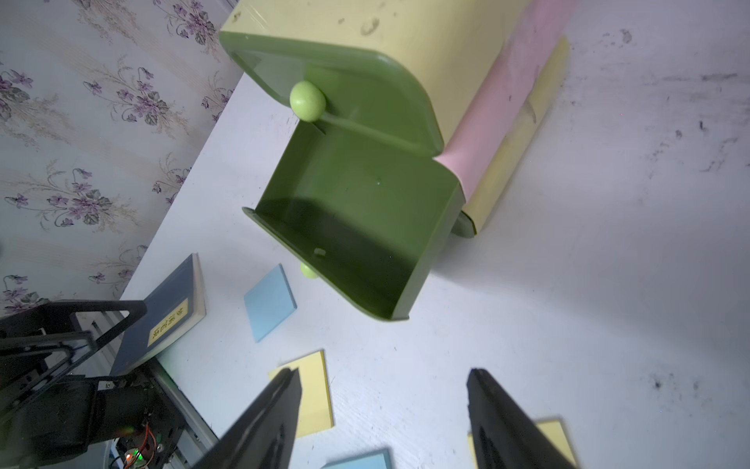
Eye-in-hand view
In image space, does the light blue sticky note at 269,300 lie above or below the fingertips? Above.
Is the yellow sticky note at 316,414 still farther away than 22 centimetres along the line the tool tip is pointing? No.
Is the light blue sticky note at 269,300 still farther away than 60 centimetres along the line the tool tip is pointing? No.
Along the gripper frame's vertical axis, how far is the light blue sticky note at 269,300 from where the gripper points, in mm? Down by 168 millimetres.
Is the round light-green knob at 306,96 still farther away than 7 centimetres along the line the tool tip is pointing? Yes.
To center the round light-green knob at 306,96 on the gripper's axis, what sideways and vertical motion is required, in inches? Left by 2 inches, up by 3 inches.
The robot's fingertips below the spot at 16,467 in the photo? No.
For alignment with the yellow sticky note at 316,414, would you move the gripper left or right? Left.
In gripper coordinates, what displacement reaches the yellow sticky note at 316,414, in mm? Left by 71 millimetres, down by 220 millimetres, forward by 120 millimetres.
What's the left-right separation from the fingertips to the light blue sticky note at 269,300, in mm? Left by 160 millimetres.
